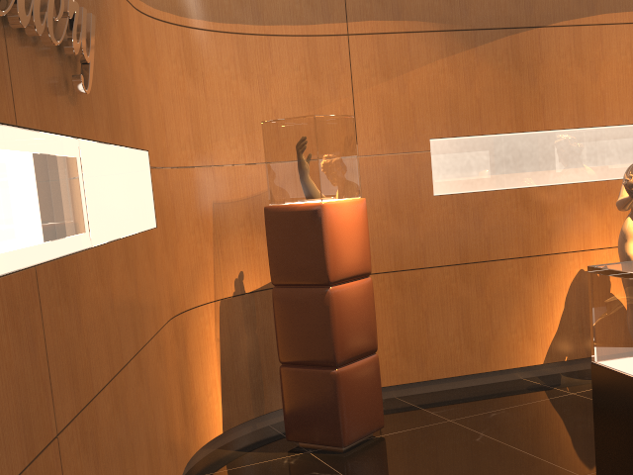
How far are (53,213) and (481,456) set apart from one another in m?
2.97

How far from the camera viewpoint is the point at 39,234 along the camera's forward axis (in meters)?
2.71

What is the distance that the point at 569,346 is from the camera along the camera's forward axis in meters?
6.58

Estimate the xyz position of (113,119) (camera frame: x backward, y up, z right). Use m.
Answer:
(-3.92, 0.51, -0.88)

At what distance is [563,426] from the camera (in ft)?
17.4

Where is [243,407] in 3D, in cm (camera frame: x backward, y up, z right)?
(-570, -111, -47)

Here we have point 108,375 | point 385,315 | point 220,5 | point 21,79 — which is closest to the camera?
point 21,79

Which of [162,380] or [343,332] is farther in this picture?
[343,332]

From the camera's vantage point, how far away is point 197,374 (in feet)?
17.2

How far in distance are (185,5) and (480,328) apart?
3039 mm

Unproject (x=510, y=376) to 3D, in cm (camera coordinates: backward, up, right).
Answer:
(-655, -106, 148)

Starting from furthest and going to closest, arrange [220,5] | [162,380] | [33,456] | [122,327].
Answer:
[220,5]
[162,380]
[122,327]
[33,456]

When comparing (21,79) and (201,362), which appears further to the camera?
(201,362)

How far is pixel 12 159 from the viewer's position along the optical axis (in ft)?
8.34

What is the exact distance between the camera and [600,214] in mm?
6574

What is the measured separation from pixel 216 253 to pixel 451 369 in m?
2.03

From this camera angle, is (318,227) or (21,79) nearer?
(21,79)

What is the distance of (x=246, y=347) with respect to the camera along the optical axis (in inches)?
226

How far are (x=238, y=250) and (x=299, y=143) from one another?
931 millimetres

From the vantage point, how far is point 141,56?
4804 millimetres

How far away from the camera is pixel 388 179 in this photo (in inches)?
246

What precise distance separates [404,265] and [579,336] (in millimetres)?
1523

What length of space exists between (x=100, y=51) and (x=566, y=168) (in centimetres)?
388
